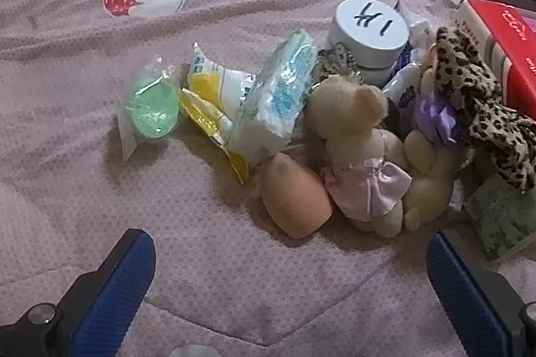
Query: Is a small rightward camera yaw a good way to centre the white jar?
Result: yes
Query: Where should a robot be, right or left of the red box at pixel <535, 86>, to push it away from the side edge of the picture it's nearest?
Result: right
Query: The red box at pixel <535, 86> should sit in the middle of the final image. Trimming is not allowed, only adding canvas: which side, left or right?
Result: right
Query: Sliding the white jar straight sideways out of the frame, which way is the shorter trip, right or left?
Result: right
